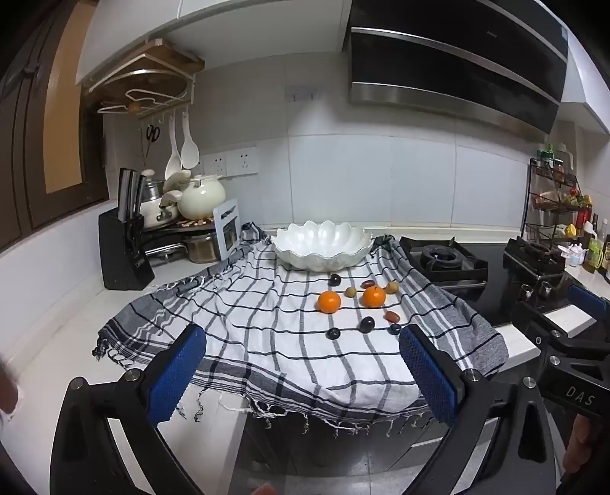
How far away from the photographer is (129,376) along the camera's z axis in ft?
0.202

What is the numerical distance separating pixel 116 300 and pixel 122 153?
556mm

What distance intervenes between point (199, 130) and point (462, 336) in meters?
0.934

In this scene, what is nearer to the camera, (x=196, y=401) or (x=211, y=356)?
(x=196, y=401)

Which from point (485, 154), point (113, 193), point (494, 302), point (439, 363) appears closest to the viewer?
point (439, 363)

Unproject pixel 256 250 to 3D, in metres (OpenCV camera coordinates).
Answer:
(-0.145, -0.024, 0.727)

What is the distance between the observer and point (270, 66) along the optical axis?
57.3cm

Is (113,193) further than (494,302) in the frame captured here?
Yes

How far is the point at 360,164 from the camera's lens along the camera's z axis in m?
0.702

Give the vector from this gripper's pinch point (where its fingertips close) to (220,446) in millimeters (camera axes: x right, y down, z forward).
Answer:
(-96, 187, 67)

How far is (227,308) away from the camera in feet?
1.518

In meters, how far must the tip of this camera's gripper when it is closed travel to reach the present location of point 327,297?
0.310

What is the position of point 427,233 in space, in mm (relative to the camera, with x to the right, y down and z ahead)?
(455, -91, 761)

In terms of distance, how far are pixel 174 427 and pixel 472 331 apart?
0.491 metres

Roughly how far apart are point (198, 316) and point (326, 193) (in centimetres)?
54.5

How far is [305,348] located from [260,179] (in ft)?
1.911

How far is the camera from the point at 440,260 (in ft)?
1.652

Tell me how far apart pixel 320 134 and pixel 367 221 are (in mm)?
334

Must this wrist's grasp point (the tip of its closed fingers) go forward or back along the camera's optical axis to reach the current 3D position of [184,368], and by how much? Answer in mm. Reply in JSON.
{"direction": "back", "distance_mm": 47}

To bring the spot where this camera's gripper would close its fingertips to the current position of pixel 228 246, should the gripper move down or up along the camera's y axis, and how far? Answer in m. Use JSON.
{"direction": "up", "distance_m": 0.072}

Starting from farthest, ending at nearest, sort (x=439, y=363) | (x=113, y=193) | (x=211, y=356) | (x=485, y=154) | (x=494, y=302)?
(x=113, y=193) → (x=485, y=154) → (x=494, y=302) → (x=211, y=356) → (x=439, y=363)

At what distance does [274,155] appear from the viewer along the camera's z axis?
2.329 ft

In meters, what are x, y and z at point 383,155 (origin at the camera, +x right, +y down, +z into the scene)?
(0.265, -0.337, 0.681)

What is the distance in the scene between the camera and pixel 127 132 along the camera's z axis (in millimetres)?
594

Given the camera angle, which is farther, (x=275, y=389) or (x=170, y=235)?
(x=170, y=235)

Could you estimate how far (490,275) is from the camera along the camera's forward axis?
49.6 centimetres

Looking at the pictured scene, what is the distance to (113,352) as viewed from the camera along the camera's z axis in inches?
12.47
